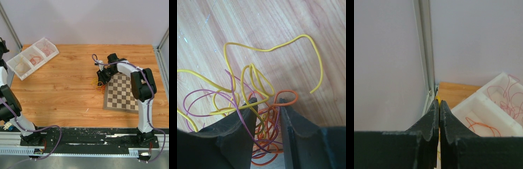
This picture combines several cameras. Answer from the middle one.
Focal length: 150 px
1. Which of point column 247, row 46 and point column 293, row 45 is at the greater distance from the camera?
point column 247, row 46
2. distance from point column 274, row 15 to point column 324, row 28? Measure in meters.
0.047
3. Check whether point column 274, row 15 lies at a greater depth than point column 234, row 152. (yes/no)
yes
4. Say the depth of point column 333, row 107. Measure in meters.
0.125
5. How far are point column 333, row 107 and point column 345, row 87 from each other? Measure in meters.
0.021
